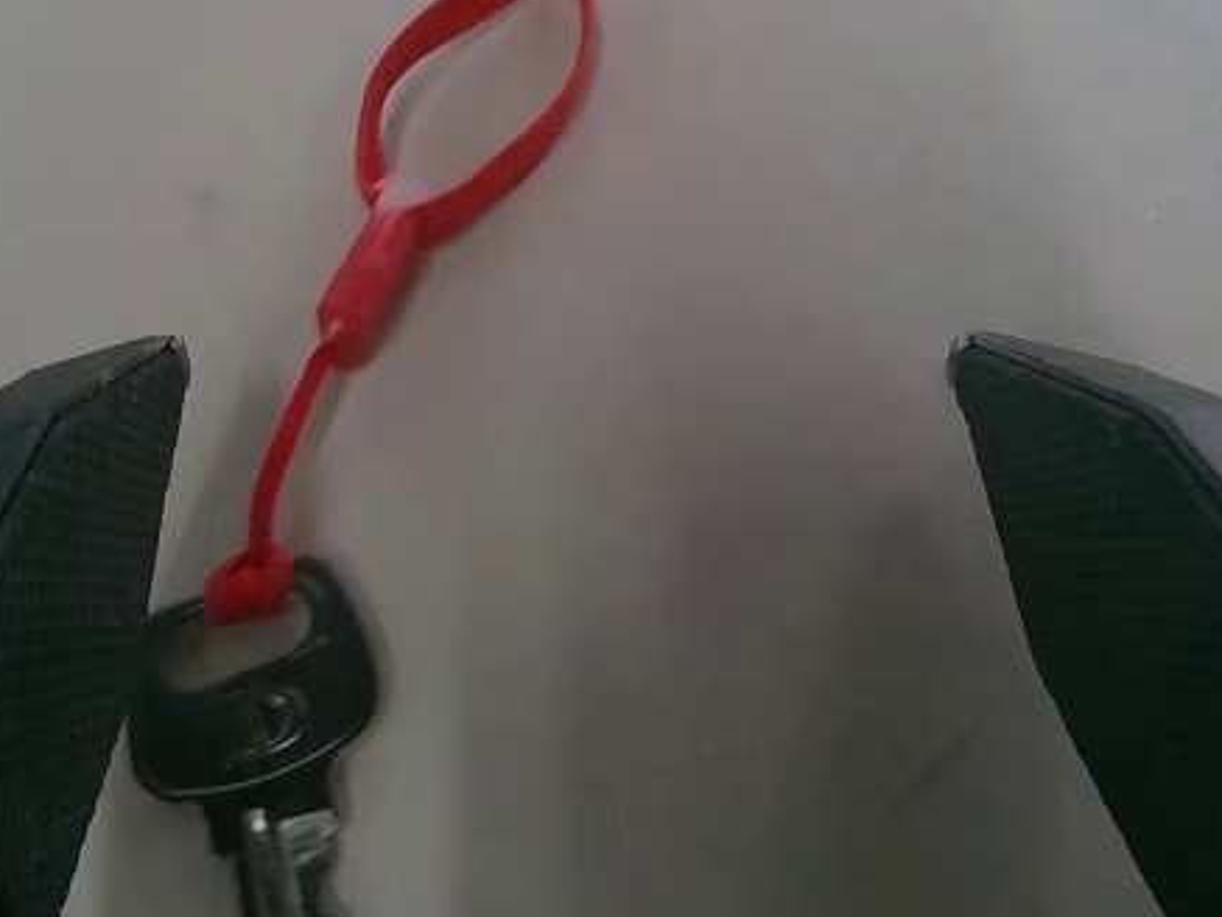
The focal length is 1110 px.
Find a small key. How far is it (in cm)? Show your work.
Location: (244, 747)
Opposite edges: (133, 747), (327, 777)
Span in the image = √((327 − 133)² + (777 − 747)²) = 196 px
True span ≈ 1.8 cm
Distance = focal length × true span / span in the image = 1110 × 1.8 / 196 = 10.2 cm
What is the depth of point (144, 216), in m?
0.134
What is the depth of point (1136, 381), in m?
0.078
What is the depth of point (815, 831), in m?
0.088
